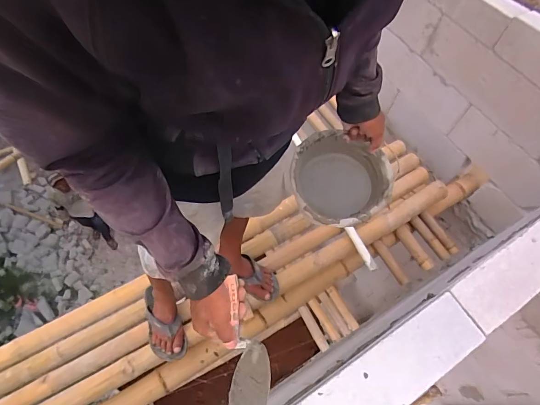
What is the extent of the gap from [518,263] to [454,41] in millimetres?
960

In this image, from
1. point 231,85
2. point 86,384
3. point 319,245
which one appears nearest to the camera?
point 231,85

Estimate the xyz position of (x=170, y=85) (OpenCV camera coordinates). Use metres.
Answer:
(-0.069, -0.080, 0.246)

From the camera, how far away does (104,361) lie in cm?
109.9

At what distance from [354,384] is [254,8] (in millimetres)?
563

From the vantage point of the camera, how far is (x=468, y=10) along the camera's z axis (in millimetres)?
1244

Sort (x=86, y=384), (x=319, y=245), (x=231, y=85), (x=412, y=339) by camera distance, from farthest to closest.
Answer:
(x=319, y=245)
(x=86, y=384)
(x=412, y=339)
(x=231, y=85)

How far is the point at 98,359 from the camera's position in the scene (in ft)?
3.607

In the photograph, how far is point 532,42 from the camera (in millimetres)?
1149

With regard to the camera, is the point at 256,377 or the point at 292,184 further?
the point at 292,184

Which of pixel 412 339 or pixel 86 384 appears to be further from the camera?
pixel 86 384

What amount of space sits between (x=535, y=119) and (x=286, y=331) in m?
2.162

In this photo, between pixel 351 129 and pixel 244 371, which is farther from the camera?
pixel 351 129

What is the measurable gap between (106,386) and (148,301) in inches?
10.37

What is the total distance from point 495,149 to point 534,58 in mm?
363

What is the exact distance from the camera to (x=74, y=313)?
1.161 metres

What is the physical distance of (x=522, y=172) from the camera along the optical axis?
1.334 metres

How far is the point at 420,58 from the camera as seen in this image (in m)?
1.471

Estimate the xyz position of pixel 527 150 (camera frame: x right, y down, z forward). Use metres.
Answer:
(0.934, -0.188, 1.300)

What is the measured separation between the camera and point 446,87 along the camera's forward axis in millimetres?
1441

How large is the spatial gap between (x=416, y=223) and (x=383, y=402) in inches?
42.23

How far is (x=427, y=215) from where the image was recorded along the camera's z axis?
1480 millimetres

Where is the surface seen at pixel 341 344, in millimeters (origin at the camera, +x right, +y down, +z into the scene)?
(368, 733, 1851)
